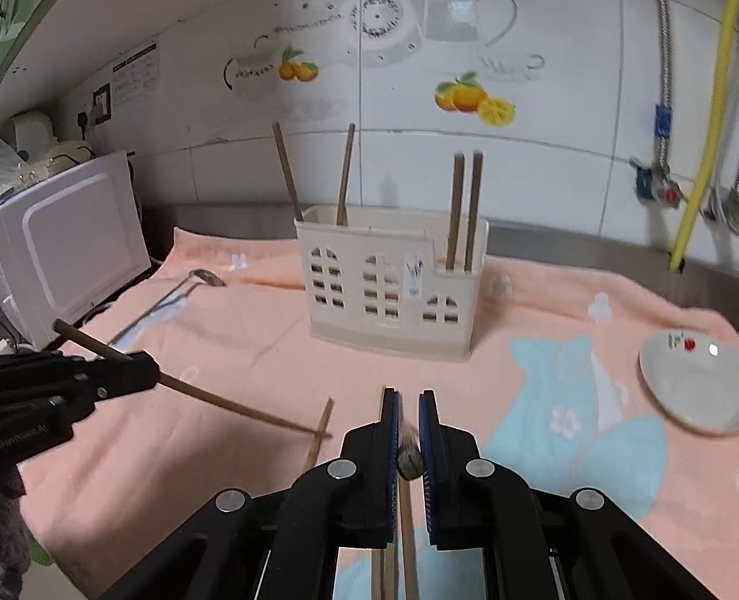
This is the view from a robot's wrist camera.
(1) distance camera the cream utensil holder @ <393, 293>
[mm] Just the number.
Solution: 360
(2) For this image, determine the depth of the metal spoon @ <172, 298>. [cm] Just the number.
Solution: 49.7
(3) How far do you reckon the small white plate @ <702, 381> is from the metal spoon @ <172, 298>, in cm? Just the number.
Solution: 74.4
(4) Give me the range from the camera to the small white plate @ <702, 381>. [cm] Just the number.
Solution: 28.5
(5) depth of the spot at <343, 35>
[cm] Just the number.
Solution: 38.0
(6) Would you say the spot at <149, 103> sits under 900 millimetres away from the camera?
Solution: yes
